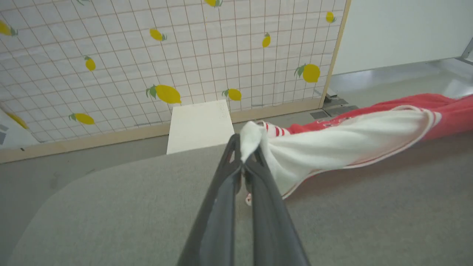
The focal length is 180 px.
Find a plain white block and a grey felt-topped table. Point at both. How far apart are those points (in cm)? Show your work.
Plain white block: pixel (200, 125), depth ≈ 64.4 cm
Grey felt-topped table: pixel (110, 214), depth ≈ 20.0 cm
Offset across the image ≈ 10.6 cm
Depth offset = 64.4 - 20.0 = 44.4 cm
Total distance = √(offset across the image² + depth offset²) = √(10.6² + 44.4²) = 45.6 cm
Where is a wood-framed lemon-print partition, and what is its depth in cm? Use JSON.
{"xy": [184, 55], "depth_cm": 61.2}
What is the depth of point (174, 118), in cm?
68.5
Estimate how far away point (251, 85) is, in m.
0.737
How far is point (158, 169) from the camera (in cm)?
24.8
